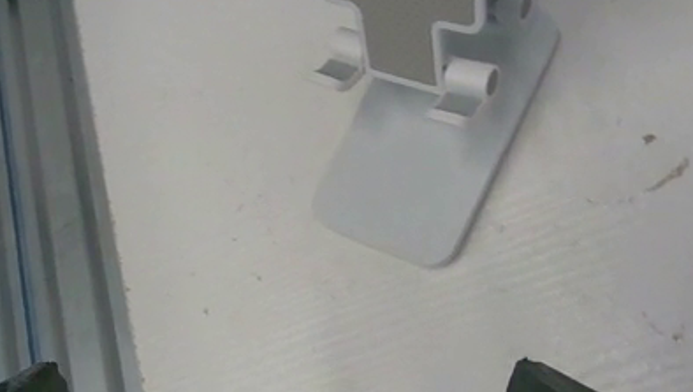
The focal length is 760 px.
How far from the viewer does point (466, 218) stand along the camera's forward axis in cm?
30.0

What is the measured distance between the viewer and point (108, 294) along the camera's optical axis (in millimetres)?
364

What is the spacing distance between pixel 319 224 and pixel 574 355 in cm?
11.9

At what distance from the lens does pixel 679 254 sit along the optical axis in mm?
272

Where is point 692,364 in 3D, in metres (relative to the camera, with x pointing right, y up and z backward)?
(0.117, -0.057, -0.259)

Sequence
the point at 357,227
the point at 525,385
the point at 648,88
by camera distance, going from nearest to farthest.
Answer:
the point at 525,385
the point at 648,88
the point at 357,227

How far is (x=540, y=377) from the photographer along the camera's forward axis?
132 mm

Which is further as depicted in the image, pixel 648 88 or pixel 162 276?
pixel 162 276

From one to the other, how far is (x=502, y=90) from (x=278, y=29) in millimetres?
117

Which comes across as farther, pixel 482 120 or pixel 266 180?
pixel 266 180

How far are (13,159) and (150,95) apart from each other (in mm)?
96

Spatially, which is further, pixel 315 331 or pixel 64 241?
pixel 64 241

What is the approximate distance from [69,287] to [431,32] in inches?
8.90

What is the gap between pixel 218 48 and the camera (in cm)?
38.5

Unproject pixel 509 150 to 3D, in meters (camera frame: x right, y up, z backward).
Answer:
(0.063, 0.017, -0.309)

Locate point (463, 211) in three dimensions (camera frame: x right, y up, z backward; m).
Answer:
(0.046, -0.007, -0.306)

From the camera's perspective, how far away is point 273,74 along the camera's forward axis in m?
0.366

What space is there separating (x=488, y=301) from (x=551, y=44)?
10.5cm

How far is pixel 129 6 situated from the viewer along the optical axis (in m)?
0.422

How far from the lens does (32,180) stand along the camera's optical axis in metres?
0.411

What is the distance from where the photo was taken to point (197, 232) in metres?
0.354

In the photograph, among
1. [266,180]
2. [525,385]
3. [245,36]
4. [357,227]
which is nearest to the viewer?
[525,385]

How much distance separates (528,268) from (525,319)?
2.0cm
